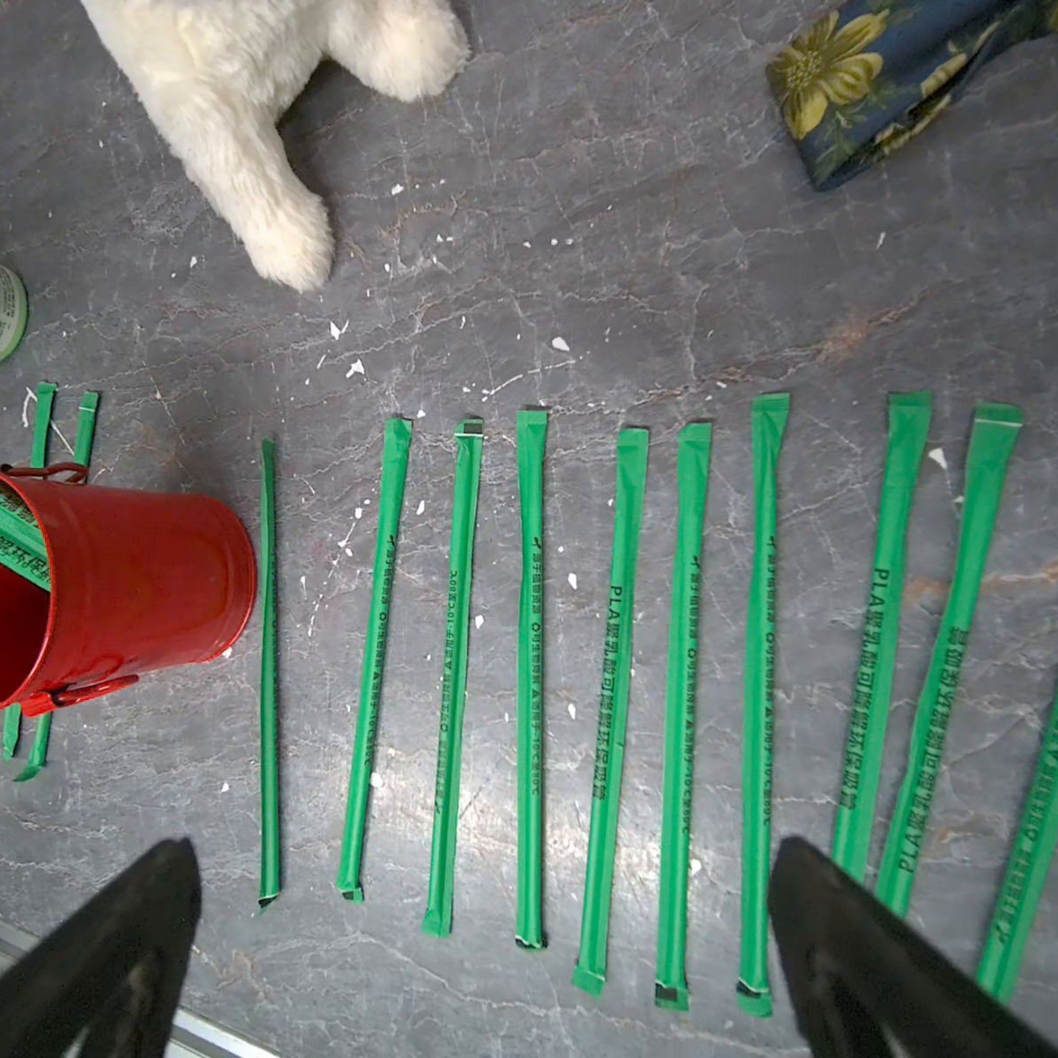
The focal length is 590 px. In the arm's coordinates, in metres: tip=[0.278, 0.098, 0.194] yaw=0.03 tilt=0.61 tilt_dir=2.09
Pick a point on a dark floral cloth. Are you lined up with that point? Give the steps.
Dark floral cloth: at (868, 75)
Where the gripper would land if lowered straight down: (621, 678)
Offset right in the picture ~ 0.097 m
Offset up in the picture ~ 0.221 m
Picture right, in the arm's axes = (cos(yaw), sin(yaw)) = (cos(0.03), sin(0.03)) = (1.000, 0.030)
Picture up, in the arm's axes = (-sin(yaw), cos(yaw)) = (-0.030, 1.000)
Move = offset right * picture right + offset up * picture up = 0.097 * (1.000, 0.030) + 0.221 * (-0.030, 1.000) = (0.090, 0.224) m
Goal = tip + move = (0.278, 0.098) + (0.090, 0.224) = (0.368, 0.322) m
Distance to move = sqrt(0.090**2 + 0.224**2) = 0.241 m
Lined up (within 0.02 m)? 0.241 >= 0.02, so no
